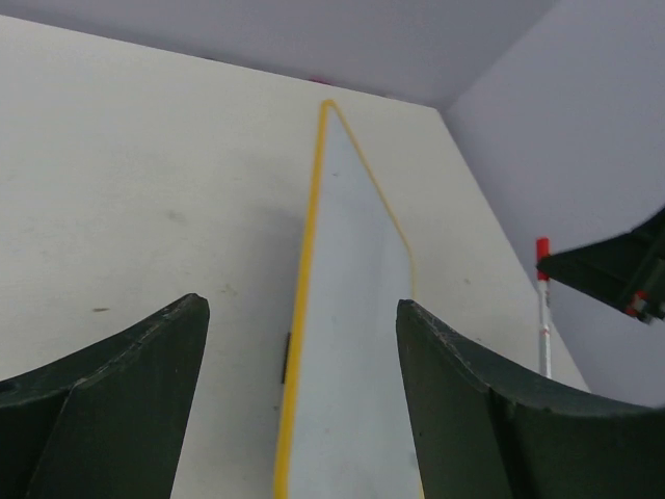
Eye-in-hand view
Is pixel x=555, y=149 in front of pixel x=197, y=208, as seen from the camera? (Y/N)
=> N
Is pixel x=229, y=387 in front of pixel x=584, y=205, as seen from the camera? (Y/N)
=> Y
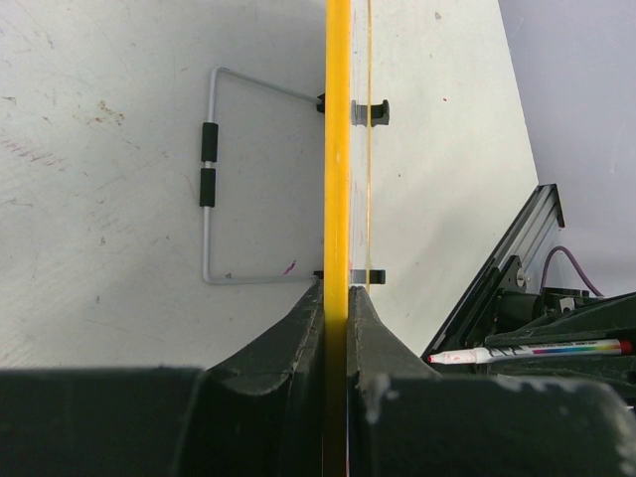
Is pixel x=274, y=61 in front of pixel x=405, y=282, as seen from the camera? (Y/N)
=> Y
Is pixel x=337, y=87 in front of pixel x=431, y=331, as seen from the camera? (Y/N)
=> Y
